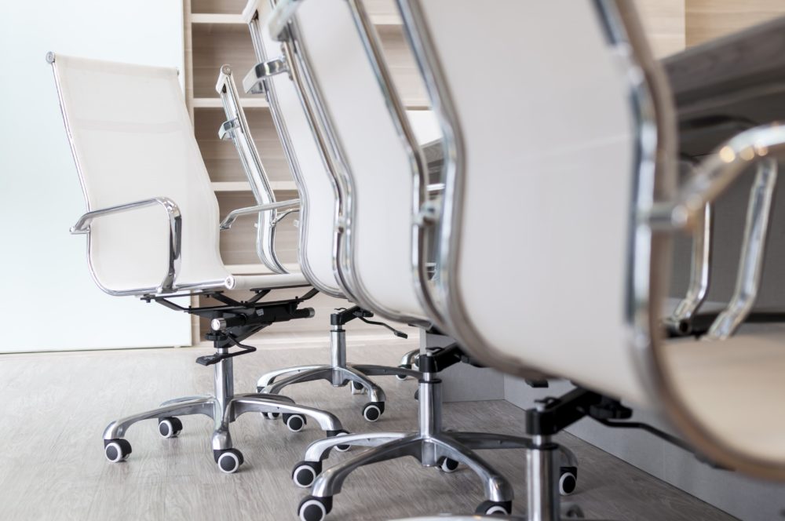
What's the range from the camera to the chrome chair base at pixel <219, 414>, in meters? That's 3.109 m.
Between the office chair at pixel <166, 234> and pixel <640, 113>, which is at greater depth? The office chair at pixel <166, 234> is farther.
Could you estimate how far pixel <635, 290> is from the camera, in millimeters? It's roughly 1646 mm from the lens.
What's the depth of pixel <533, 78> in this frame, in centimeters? Estimated at 179.8 cm.
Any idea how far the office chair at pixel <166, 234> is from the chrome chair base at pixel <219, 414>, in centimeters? Straight line: 54.0 cm.
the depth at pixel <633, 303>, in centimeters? 164.8 cm.
